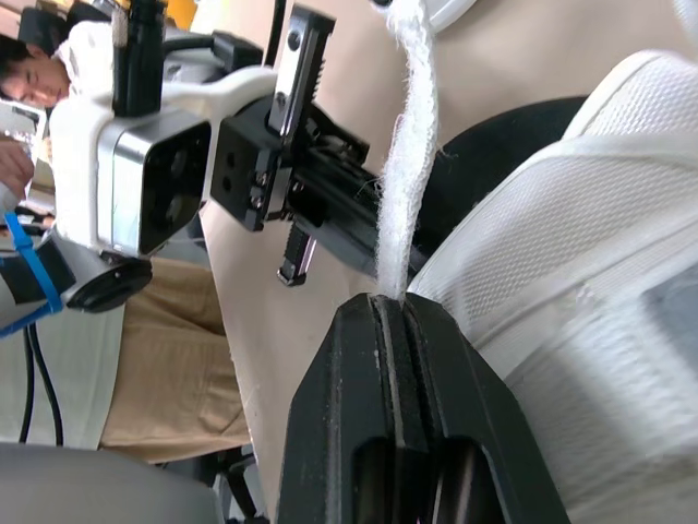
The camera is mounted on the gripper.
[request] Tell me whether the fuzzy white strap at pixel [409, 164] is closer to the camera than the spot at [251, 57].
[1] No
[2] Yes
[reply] 2
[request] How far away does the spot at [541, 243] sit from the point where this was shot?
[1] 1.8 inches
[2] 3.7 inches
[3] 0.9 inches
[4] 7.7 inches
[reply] 2
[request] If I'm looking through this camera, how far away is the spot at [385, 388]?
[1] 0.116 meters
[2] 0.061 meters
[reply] 2
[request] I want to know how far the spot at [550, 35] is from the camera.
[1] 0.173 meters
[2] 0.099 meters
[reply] 1
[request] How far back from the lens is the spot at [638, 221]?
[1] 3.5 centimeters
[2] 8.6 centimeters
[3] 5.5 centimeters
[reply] 2
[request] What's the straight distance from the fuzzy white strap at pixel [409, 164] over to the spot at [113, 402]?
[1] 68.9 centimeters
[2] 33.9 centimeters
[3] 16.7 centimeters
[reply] 1
